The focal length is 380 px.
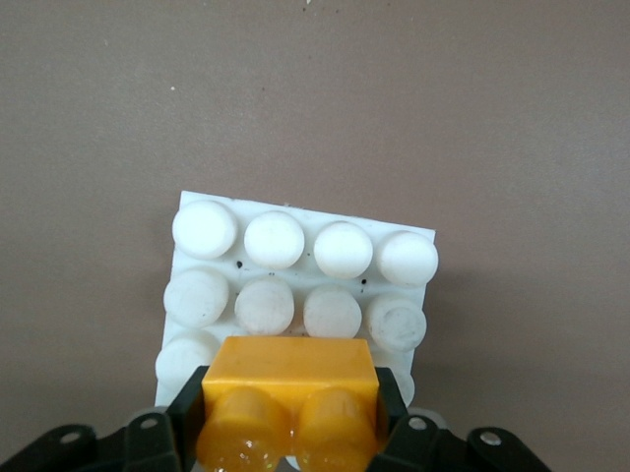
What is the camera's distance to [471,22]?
0.19 metres

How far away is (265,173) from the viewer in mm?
190

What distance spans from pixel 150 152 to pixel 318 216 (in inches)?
3.46

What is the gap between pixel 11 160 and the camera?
0.594ft

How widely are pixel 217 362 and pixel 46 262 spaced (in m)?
0.11

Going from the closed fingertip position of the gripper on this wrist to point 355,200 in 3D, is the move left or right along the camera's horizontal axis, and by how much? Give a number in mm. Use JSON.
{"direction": "right", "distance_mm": 29}

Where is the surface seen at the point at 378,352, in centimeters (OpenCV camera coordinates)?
(3.0, 5.5, 18.7)

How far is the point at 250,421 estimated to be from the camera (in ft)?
0.38

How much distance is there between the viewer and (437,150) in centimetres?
19.4

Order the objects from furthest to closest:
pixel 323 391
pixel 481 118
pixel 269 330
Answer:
pixel 481 118 > pixel 269 330 > pixel 323 391

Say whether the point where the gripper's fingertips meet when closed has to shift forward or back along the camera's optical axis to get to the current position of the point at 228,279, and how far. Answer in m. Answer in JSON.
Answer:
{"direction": "forward", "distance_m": 0.022}

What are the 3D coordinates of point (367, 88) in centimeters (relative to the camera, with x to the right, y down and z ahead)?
(2.5, -7.5, 18.9)

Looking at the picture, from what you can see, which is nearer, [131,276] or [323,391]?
[323,391]

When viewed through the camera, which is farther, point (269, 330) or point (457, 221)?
point (457, 221)

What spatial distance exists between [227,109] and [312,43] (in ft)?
0.17

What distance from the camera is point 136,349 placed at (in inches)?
7.64

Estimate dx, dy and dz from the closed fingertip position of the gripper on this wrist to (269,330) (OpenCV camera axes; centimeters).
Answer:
(-1.2, -2.1, 0.9)

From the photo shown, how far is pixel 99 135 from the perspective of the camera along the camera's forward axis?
0.18m

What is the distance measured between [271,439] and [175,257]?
102 millimetres

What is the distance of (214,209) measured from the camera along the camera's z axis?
0.557ft

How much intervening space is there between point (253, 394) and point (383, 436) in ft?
0.15

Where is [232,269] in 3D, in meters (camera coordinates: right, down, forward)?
(-0.042, 0.014, 0.186)

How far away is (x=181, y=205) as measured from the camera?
18.3 cm

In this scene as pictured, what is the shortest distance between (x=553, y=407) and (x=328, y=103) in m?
0.21

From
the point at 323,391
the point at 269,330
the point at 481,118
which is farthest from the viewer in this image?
the point at 481,118

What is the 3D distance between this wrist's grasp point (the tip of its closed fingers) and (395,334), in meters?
0.05

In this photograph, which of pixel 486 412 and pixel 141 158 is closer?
pixel 141 158
